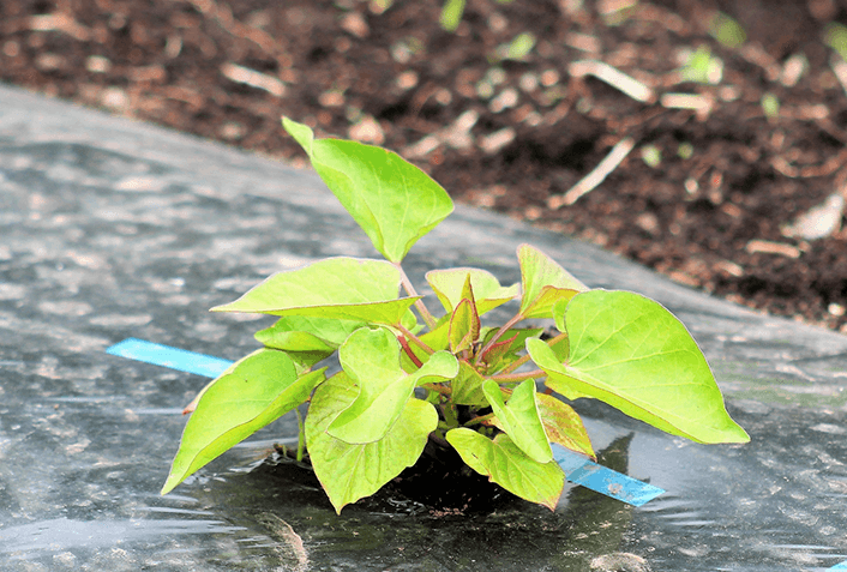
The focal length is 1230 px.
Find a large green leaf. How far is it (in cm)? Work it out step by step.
Location: (637, 367)
Edges: (565, 321), (748, 437)
Apparent size = √((748 - 565)² + (437 - 321)²) = 217 px
Physical size ≈ 8.0 cm
Distance = focal length × physical size / apparent size = 1230 × 8.0 / 217 = 45.3 cm
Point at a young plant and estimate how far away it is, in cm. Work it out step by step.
Location: (440, 354)
Edges: (220, 311), (714, 383)
Apparent size = √((714 - 220)² + (383 - 311)²) = 499 px
Physical size ≈ 19.0 cm
Distance = focal length × physical size / apparent size = 1230 × 19.0 / 499 = 46.8 cm
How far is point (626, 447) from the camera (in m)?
0.543
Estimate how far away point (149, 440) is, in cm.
54.3
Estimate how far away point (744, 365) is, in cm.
63.2
